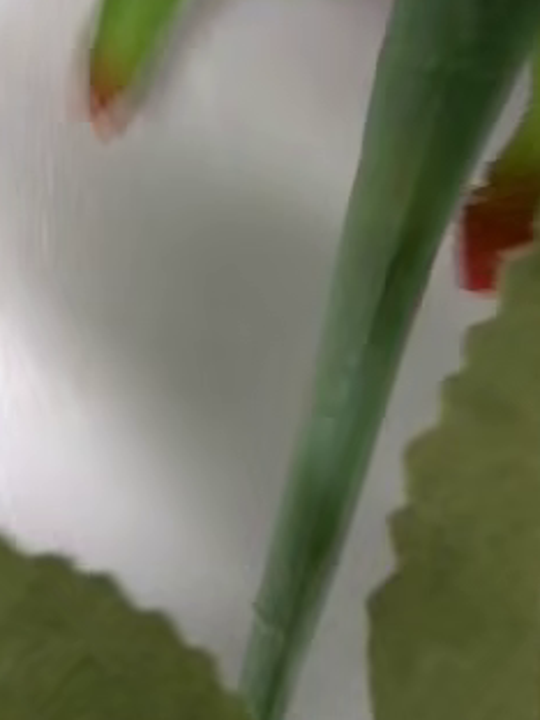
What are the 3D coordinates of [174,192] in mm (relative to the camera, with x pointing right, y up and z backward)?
(-10, 17, -93)

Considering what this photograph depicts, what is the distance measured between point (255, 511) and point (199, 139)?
0.131 feet

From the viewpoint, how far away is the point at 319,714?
0.104 meters

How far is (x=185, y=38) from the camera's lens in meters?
0.090

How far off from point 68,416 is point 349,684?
0.147 feet

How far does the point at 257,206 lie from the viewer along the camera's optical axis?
9.4 cm

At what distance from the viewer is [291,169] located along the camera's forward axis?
0.094m

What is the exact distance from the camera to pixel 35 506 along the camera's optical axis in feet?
0.318

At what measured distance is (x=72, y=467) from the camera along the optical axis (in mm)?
97

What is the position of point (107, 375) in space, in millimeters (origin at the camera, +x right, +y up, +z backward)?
(-17, -2, -95)

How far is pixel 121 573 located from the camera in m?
0.100

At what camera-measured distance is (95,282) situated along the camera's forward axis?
0.306ft

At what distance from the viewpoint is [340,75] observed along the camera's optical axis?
91mm

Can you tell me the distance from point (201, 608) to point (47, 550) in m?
0.019

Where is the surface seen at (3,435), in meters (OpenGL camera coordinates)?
(-0.029, -0.008, -0.095)

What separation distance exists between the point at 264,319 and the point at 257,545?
0.083 feet
